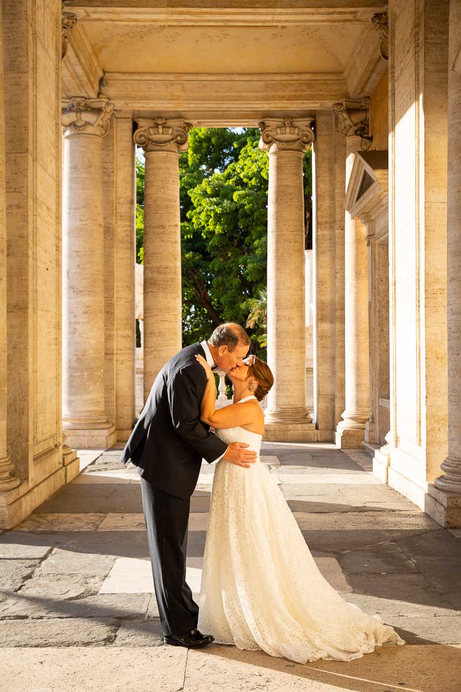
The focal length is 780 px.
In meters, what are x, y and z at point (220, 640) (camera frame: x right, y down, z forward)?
(-0.09, 2.65, 7.01)

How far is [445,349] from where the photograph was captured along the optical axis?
13.6 meters

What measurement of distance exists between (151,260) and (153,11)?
26.2 feet

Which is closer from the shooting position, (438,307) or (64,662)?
(64,662)

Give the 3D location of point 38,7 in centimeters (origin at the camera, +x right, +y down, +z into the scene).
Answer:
(-356, -626, 1445)

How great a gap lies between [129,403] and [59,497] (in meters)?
9.70

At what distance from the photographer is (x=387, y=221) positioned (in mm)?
18781

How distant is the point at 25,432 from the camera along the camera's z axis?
13.2 m

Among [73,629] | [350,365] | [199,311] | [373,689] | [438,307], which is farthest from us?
[199,311]

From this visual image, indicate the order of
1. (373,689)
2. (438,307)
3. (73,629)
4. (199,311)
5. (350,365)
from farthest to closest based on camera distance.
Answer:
(199,311) → (350,365) → (438,307) → (73,629) → (373,689)

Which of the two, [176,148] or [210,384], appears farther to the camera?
[176,148]

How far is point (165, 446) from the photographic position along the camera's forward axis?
277 inches

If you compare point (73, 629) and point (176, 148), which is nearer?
point (73, 629)

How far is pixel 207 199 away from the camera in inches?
1876

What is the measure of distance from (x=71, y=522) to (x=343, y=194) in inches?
588

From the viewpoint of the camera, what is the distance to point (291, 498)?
14266 mm

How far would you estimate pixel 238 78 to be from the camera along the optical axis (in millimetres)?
23609

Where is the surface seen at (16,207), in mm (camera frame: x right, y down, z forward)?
(-3674, -2375, 13414)

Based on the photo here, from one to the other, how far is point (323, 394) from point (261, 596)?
1745 centimetres

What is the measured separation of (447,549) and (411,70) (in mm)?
8933

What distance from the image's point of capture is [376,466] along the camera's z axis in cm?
1683

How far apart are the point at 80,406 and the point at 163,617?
15538 mm

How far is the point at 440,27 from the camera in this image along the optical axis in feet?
45.3
